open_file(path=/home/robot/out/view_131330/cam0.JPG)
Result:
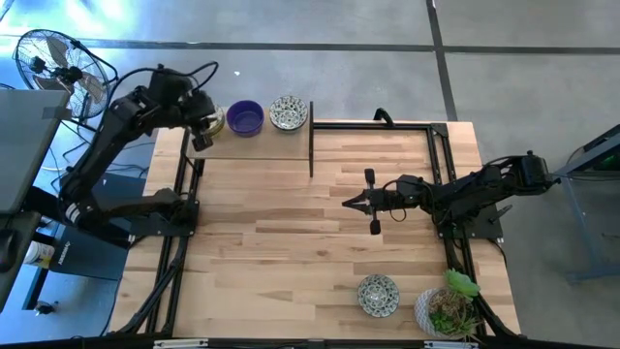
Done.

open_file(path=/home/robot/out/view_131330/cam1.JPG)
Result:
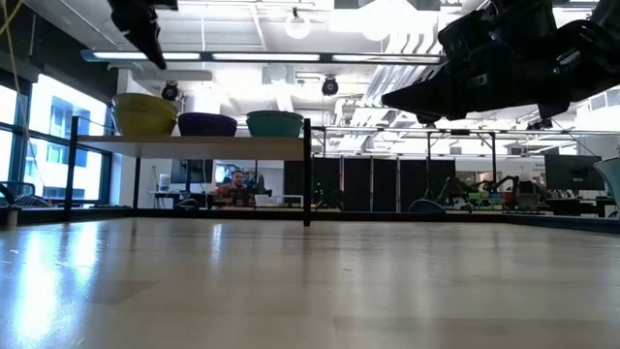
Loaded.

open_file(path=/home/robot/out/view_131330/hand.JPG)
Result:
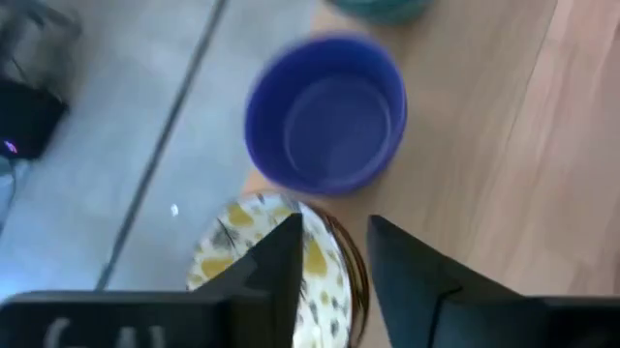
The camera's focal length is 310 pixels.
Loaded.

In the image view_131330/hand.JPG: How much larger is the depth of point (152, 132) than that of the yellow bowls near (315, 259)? 4.9 feet.
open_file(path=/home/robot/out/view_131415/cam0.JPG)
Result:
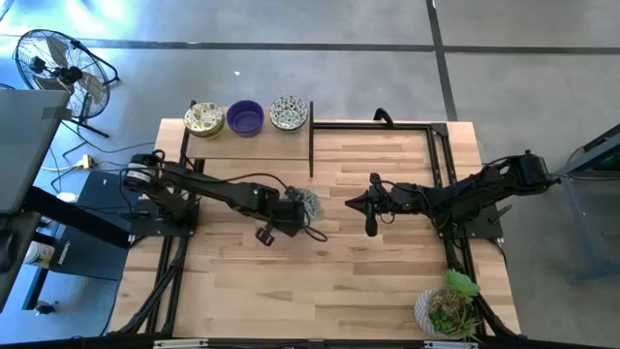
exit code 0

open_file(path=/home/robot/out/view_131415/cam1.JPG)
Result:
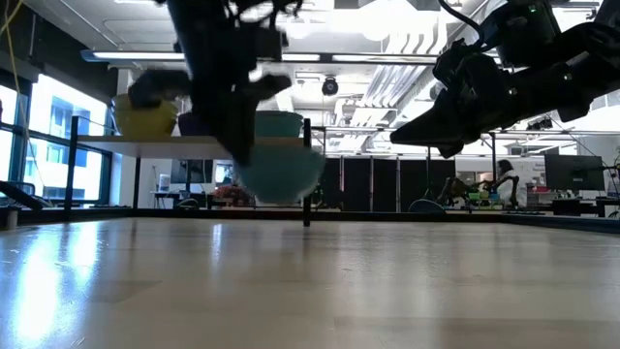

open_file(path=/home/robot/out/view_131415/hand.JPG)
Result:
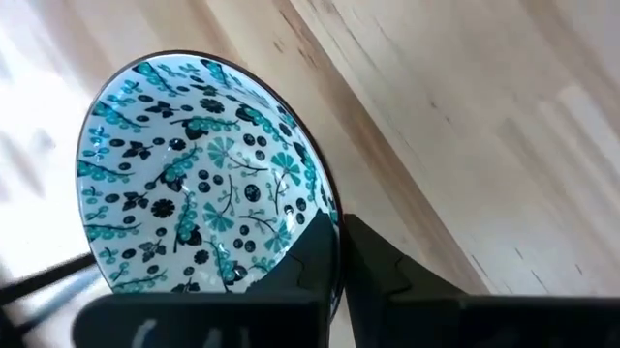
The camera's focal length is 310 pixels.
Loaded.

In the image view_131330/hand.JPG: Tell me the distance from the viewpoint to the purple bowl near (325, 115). 0.9 feet.
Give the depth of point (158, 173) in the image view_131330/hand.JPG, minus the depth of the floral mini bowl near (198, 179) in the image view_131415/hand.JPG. 4.7 feet.
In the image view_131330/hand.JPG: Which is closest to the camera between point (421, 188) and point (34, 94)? Point (421, 188).
